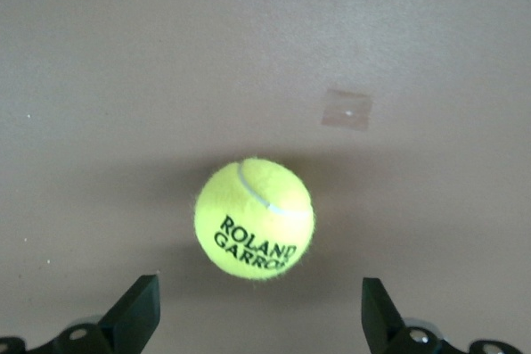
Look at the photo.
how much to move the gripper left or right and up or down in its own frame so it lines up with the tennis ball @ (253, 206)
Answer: Left by 0.006 m, up by 0.036 m.
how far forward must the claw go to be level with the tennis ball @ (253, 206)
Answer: 0.014 m.
